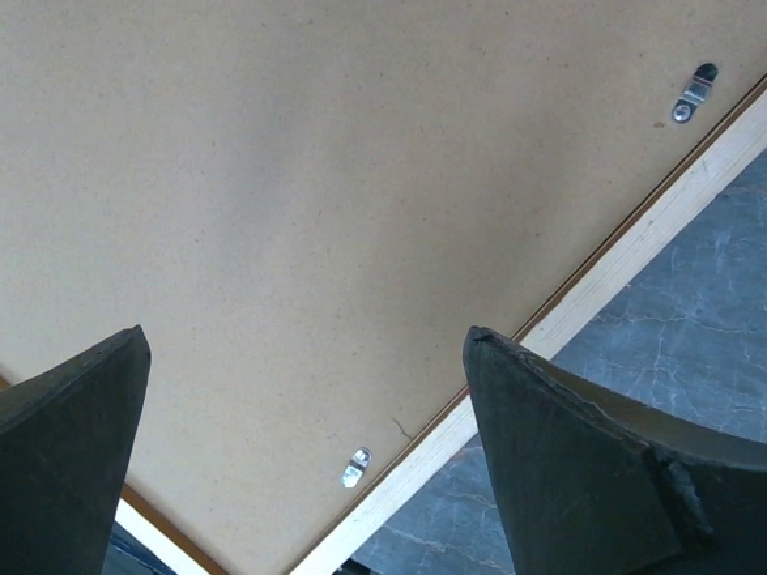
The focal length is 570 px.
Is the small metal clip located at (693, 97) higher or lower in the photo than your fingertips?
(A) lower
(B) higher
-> (B) higher
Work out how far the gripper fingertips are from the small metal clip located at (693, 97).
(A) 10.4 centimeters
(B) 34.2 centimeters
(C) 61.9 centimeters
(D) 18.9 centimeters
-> (D) 18.9 centimeters
